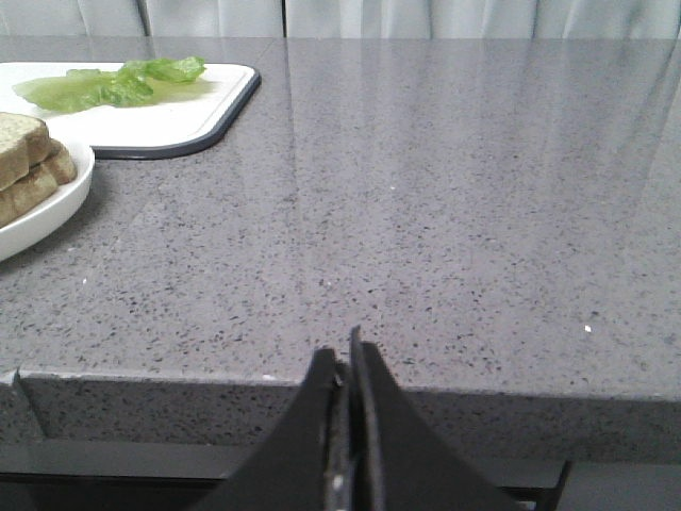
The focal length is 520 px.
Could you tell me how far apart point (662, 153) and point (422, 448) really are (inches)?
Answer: 15.0 in
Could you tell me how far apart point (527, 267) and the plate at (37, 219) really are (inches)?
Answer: 9.5 in
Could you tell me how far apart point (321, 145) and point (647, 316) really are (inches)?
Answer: 9.7 in
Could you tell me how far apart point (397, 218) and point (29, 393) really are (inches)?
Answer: 7.6 in
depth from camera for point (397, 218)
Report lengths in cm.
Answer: 29.9 cm
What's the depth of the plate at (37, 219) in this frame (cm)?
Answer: 26.0 cm
